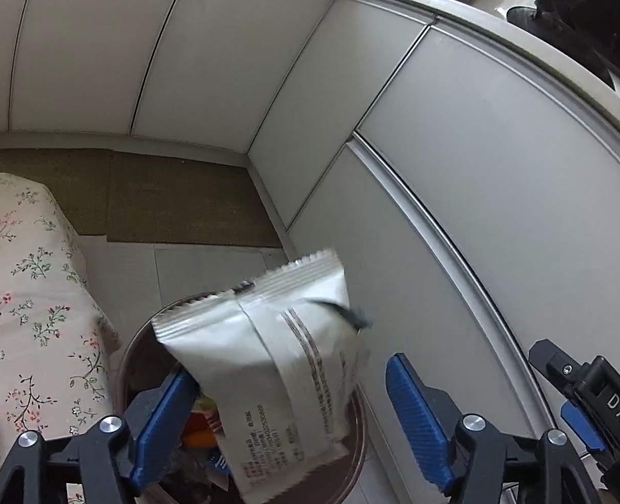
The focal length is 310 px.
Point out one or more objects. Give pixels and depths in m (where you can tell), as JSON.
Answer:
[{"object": "brown trash bin", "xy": [350, 469], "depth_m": 0.260}, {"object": "silver snack packet", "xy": [268, 367]}]

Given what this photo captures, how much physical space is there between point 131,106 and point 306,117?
49.4cm

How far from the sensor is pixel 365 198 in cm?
61.5

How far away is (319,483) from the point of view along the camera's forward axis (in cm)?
27.3

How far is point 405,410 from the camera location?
0.095 meters

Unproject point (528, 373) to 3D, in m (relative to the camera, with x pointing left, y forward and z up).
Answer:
(-0.311, 0.337, -0.160)

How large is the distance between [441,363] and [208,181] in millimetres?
839

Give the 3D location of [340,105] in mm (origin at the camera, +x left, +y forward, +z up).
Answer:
(-73, 678, 342)

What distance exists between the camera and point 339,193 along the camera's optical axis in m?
0.672

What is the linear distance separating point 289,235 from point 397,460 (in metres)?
0.593

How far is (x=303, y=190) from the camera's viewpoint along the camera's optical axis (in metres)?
0.775

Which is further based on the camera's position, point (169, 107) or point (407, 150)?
point (169, 107)

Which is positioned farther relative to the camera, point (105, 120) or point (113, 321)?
point (105, 120)

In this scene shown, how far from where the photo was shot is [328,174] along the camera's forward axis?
0.705 metres

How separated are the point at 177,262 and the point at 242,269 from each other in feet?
0.550

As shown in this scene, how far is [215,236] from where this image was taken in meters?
0.804

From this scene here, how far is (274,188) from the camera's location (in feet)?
2.894

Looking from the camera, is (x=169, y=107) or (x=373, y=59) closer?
(x=373, y=59)
